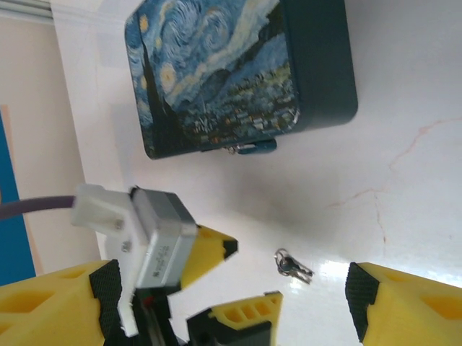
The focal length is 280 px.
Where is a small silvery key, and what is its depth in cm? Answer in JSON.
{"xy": [289, 267], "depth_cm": 25.5}
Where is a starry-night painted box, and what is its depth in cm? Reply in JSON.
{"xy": [229, 73], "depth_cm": 17.1}
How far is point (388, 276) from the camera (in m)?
0.08
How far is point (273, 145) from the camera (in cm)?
24.5
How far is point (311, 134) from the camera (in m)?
0.22
